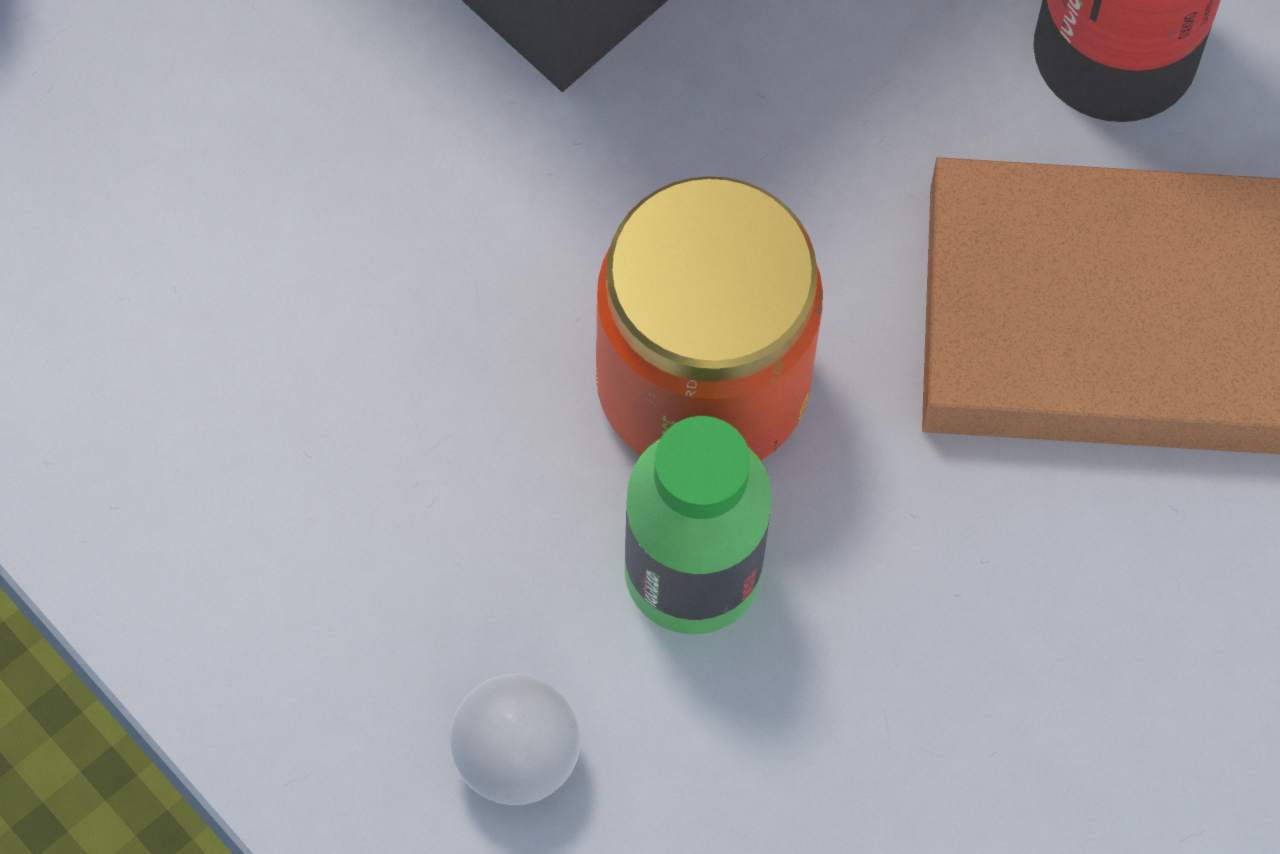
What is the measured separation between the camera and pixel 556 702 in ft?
3.998

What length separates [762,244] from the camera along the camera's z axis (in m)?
1.217

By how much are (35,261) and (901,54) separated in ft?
1.040

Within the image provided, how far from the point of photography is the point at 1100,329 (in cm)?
128.3

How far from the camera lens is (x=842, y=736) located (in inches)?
49.34

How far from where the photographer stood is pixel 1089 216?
4.261ft

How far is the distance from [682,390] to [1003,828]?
0.181 metres

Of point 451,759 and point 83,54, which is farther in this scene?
point 83,54

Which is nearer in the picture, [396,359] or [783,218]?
[783,218]

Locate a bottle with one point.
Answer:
(696,527)

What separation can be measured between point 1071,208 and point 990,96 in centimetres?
6.6

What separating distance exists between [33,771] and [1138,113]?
40.61 inches

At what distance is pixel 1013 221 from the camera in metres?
1.298

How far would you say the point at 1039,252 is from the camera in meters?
1.293

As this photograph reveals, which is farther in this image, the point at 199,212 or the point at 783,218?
the point at 199,212

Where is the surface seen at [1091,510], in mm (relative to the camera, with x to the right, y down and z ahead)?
(155, 29, 1285)

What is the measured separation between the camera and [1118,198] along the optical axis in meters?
1.302

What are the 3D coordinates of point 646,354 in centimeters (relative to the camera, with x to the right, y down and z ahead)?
(0.2, -2.3, 121.0)

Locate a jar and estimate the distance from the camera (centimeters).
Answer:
[708, 314], 120.7 centimeters
